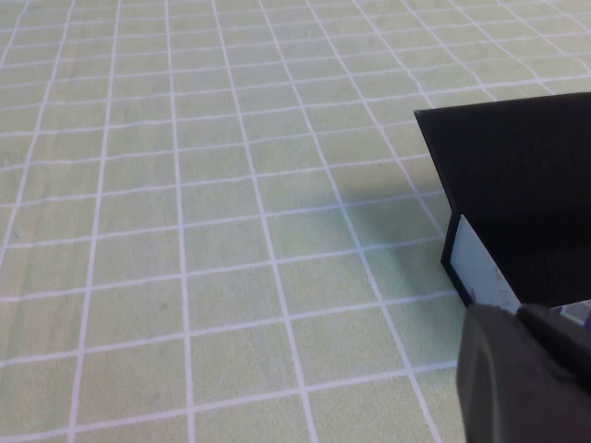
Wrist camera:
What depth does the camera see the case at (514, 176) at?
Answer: Maybe 263 mm.
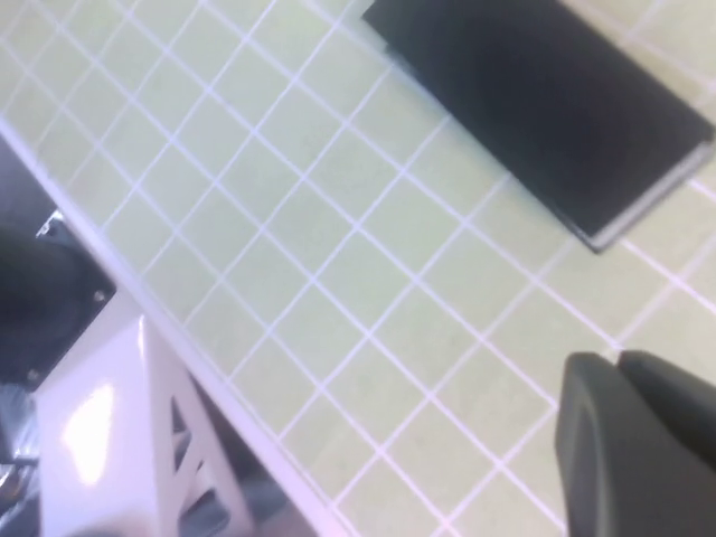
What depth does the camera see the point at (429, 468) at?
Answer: Maybe 357 mm.
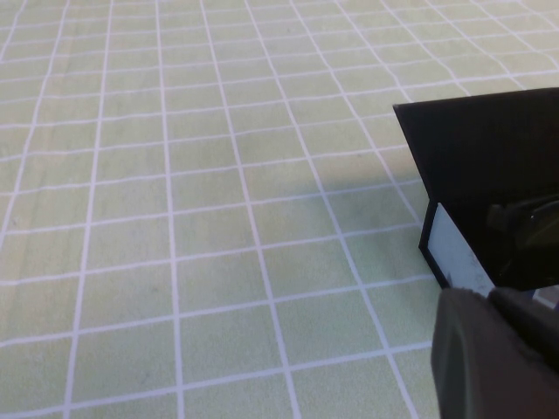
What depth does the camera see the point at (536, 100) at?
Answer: Maybe 278 mm.
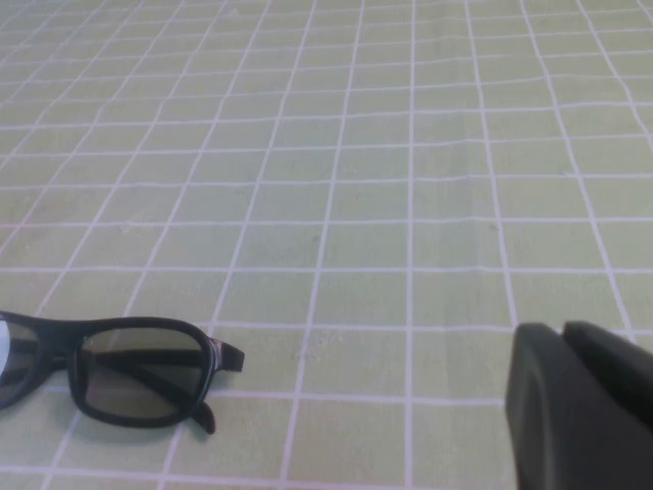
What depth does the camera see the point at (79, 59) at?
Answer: Maybe 639 mm.
